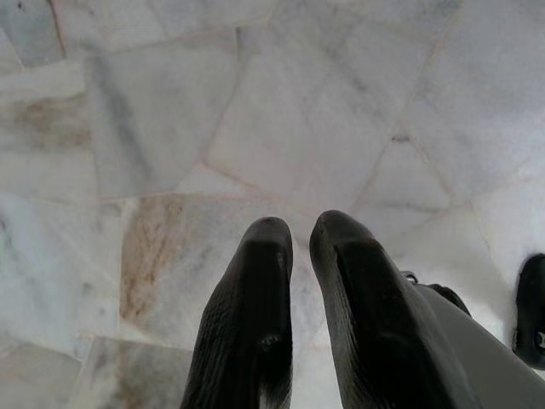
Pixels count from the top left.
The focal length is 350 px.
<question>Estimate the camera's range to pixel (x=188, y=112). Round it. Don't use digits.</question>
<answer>Seventy-two centimetres</answer>
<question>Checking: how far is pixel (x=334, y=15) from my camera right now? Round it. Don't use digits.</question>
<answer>Sixty-seven centimetres</answer>
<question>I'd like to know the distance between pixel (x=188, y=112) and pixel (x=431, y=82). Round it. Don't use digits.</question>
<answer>Forty-eight centimetres</answer>
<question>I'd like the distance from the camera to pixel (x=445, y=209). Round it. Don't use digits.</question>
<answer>Sixty-three centimetres</answer>
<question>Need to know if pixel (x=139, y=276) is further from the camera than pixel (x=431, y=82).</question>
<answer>Yes</answer>
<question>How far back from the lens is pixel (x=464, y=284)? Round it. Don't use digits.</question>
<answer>Sixty-three centimetres</answer>
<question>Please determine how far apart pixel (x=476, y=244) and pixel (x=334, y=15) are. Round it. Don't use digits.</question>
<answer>Fifty-one centimetres</answer>
